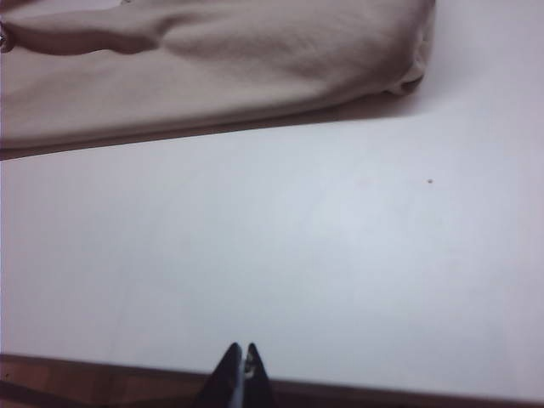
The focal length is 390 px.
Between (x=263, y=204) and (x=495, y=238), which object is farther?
(x=263, y=204)

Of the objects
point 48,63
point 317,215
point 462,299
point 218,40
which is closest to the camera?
point 462,299

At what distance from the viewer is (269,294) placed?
0.190 m

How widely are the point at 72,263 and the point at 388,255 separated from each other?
19.9cm

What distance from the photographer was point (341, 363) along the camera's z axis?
0.527 ft

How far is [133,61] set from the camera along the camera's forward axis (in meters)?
0.394

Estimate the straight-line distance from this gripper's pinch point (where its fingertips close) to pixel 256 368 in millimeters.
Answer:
11

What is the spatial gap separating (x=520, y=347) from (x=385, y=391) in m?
0.052

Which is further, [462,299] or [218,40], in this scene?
[218,40]

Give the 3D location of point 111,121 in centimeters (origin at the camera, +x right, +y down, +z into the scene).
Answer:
(-14.3, -7.1, 33.6)

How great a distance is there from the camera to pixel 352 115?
0.243 m

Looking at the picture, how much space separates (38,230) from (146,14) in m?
0.263

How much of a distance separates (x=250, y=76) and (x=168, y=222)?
0.130 metres

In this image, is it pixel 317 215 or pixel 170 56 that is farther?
pixel 170 56

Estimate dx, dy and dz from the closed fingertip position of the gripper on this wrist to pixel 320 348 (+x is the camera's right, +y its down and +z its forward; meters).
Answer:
(0.028, 0.025, 0.071)

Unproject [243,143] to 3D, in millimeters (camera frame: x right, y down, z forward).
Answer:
(-23, -41, 264)

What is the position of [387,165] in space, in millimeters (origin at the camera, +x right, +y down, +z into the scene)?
(60, -20, 211)

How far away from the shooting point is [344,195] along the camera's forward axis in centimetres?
21.0

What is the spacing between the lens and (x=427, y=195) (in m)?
0.192

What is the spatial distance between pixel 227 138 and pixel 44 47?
1.064 feet

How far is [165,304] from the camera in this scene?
0.682 feet

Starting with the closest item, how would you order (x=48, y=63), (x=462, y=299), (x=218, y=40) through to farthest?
(x=462, y=299), (x=218, y=40), (x=48, y=63)

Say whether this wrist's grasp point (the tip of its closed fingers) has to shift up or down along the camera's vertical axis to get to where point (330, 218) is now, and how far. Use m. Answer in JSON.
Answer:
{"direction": "up", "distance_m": 0.029}

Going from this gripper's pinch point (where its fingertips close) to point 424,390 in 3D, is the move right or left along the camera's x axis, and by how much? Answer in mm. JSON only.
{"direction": "right", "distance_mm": 64}

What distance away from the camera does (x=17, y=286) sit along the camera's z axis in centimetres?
25.8

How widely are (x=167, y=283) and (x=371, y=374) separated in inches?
4.66

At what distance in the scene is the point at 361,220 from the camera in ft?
0.645
